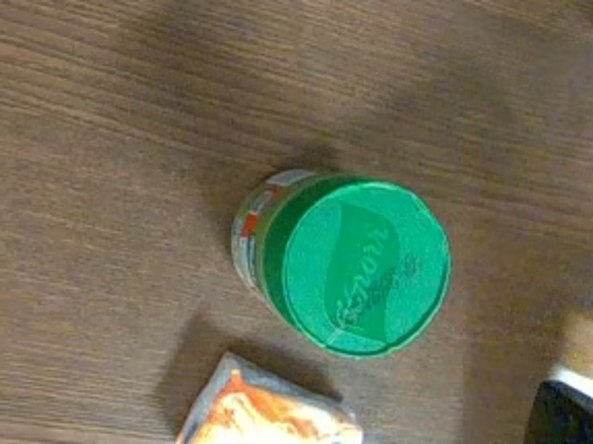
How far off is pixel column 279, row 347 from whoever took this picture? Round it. Depth: 34 centimetres.
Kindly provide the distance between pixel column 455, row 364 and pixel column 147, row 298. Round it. Straight line: 17 centimetres.
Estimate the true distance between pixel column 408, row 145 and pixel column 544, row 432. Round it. 25 centimetres or so.
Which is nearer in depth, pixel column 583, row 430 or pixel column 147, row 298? The nearer one is pixel column 583, row 430.
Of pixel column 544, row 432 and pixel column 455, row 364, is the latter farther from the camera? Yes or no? yes
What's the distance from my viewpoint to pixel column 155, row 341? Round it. That's 32 centimetres.
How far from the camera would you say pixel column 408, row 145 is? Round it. Roughly 34 centimetres from the viewpoint.
